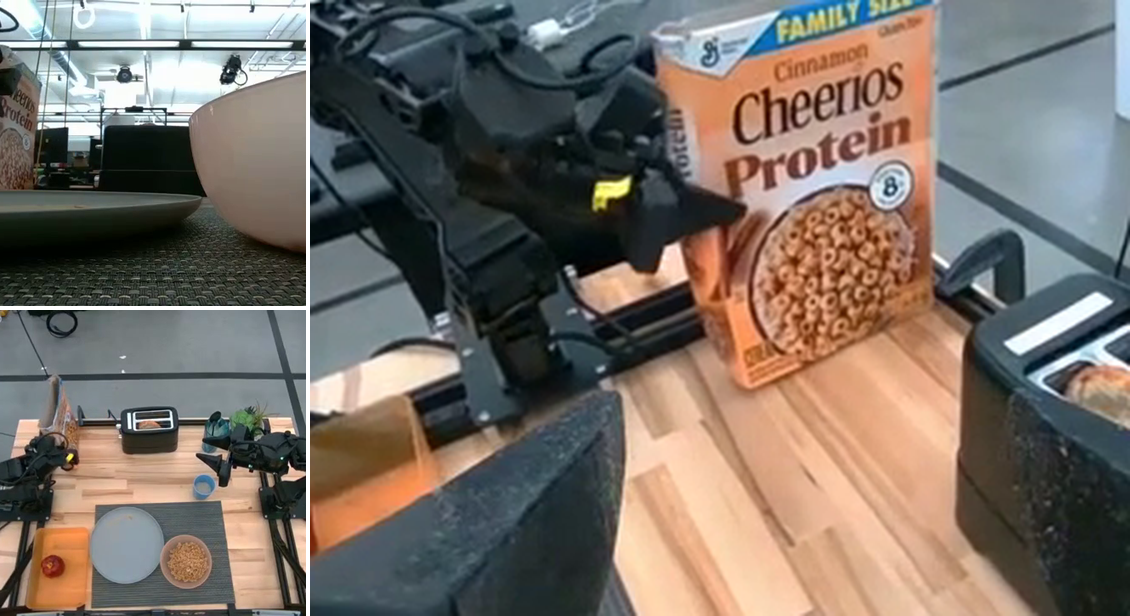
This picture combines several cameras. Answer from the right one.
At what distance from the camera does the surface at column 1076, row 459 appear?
0.086 m.

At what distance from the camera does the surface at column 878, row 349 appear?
0.709 m.

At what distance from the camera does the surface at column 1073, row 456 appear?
0.087 m.

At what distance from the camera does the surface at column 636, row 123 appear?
0.548 m.

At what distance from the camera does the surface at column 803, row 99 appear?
0.588 m.

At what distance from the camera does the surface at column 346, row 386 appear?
0.817 m.

